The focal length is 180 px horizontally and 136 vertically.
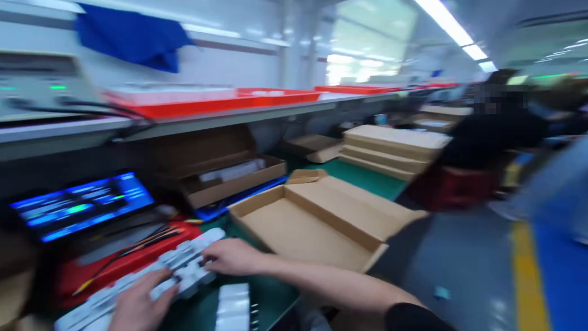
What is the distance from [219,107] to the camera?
1.446ft

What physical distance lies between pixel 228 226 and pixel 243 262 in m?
0.247

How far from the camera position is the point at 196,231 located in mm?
549

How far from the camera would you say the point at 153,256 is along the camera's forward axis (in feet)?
1.489

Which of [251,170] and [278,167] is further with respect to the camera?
[251,170]

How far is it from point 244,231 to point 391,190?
0.705 meters

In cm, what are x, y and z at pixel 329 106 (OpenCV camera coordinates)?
(16.1, -35.9, 84.7)

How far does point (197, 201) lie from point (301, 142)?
2.716ft

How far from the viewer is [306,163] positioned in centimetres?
108.2

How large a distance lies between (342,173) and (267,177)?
1.403 ft

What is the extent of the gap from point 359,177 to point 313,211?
18.76 inches

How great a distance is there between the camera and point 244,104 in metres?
0.489

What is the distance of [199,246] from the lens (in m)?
0.487

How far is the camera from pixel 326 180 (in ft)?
2.815

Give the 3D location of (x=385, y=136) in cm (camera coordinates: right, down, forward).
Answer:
(43.2, -18.8, 91.3)

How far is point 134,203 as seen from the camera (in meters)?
0.492

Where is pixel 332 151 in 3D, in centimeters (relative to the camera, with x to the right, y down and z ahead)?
(23.4, -11.5, 114.7)

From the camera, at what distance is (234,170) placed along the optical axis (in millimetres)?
859

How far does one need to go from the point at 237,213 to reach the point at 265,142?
63.1 centimetres
